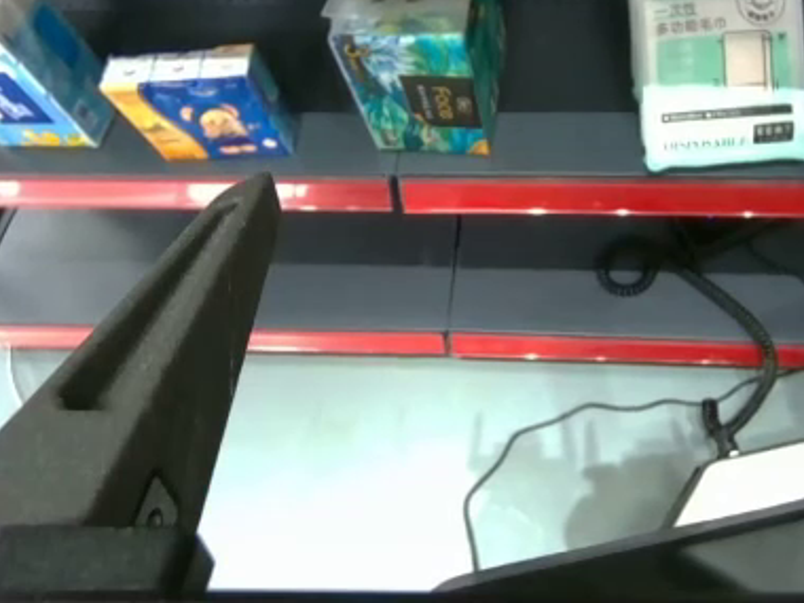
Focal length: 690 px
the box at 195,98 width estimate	16.3 cm
